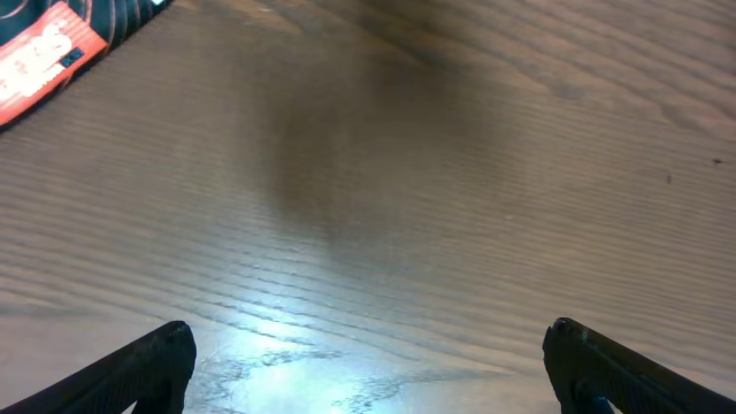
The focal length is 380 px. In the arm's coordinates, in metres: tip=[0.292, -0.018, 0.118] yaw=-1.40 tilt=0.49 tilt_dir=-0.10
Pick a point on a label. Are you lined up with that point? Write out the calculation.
Label: at (60, 33)
Spot straight below the gripper: (338, 267)
Gap right in the image ~ -0.145 m
Gap up in the image ~ 0.123 m
Image right, in the arm's axes = (cos(yaw), sin(yaw)) = (cos(-1.40), sin(-1.40)) = (0.170, -0.985)
Image up, in the arm's axes = (-sin(yaw), cos(yaw)) = (0.985, 0.170)
Move = gap right * image right + gap up * image up = -0.145 * (0.170, -0.985) + 0.123 * (0.985, 0.170) = (0.097, 0.164) m
Target = tip + move = (0.292, -0.018) + (0.097, 0.164) = (0.389, 0.146) m
Distance to move = sqrt(0.097**2 + 0.164**2) = 0.191 m
Lined up (within 0.02 m)? 0.191 >= 0.02, so no
